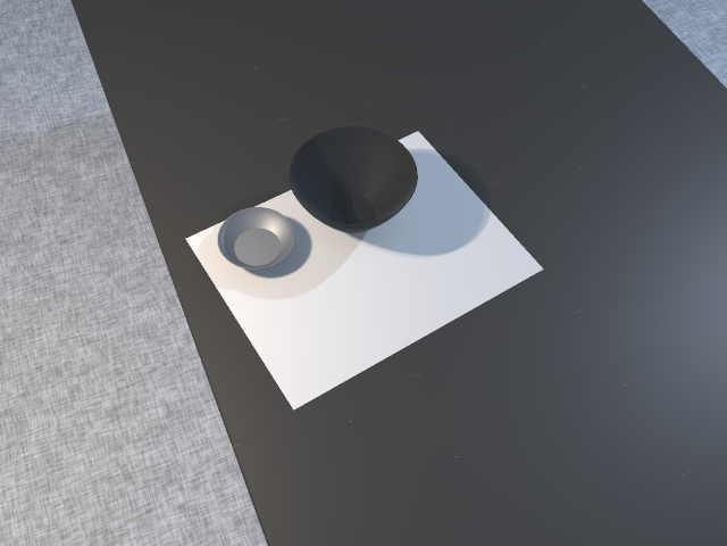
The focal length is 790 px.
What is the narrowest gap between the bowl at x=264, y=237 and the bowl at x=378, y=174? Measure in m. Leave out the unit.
0.038
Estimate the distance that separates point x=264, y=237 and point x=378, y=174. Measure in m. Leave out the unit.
0.201
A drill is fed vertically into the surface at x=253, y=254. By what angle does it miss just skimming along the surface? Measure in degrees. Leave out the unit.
90
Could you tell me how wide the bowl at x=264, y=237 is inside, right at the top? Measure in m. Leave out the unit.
0.111
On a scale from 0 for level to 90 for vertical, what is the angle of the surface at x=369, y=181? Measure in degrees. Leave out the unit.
56
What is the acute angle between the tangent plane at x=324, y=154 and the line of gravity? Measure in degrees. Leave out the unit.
29
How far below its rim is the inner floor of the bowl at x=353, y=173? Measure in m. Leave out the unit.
0.094
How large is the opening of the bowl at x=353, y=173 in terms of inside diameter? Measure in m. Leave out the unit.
0.184
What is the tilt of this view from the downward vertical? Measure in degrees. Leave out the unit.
34
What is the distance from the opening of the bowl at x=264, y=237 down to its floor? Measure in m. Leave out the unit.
0.024
